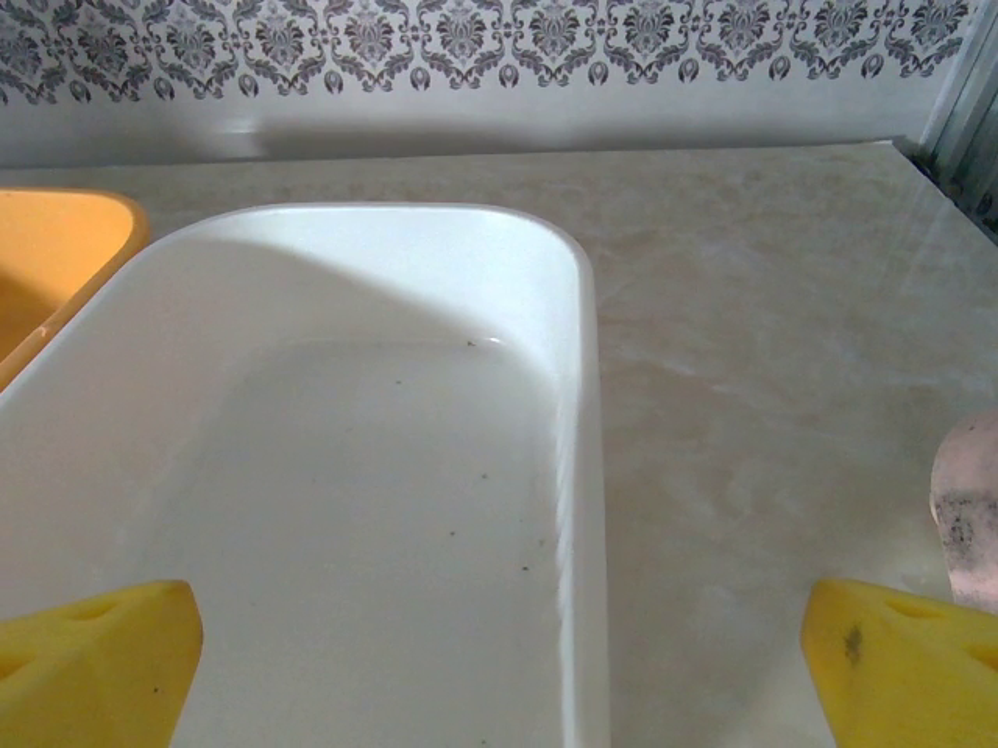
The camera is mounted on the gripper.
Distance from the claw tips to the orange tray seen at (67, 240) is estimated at 0.292 m.
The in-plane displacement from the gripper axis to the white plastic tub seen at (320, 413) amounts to 0.071 m to the left and 0.045 m down.
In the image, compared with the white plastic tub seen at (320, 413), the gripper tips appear lower.
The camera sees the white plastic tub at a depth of 0.243 m.
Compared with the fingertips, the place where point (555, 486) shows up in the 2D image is higher.
